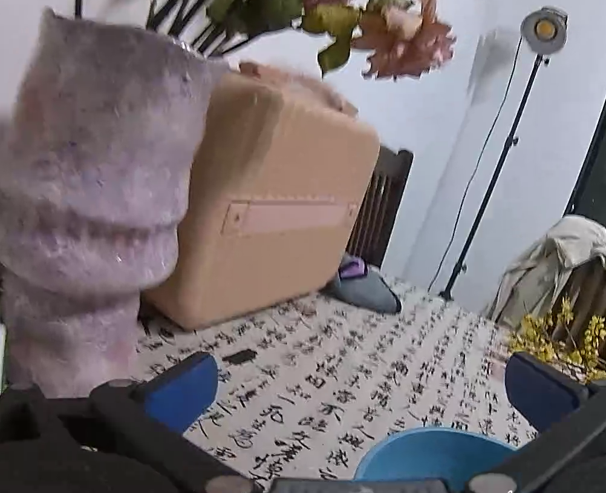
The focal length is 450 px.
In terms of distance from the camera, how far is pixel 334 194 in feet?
1.728

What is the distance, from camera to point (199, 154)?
356mm

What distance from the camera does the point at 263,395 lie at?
37.2cm

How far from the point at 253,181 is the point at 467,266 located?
168.0cm

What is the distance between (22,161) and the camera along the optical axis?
209mm

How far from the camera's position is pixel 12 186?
21.1 cm

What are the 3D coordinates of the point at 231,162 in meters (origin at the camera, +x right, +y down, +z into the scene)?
(-0.059, -0.067, 0.361)

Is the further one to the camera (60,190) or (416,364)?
(416,364)

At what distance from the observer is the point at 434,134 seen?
1.560 metres

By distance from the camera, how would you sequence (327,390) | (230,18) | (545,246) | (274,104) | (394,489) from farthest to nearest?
(545,246)
(327,390)
(274,104)
(230,18)
(394,489)

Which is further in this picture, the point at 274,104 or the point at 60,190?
the point at 274,104

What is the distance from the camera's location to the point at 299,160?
0.432 m

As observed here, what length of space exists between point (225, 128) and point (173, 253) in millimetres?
119

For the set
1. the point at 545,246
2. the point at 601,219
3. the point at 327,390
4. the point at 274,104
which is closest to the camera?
the point at 274,104

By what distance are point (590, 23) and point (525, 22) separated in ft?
1.789

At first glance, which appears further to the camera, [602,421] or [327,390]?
[327,390]

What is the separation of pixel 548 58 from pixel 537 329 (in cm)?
139.3

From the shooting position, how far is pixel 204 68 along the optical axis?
0.775ft

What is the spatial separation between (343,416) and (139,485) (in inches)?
13.51

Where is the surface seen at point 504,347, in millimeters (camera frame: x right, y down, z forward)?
(320, 164, 665)

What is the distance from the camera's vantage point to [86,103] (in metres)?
0.205

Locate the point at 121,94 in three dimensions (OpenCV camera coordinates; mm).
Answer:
(-94, -76, 209)

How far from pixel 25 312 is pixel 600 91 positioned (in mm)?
2198
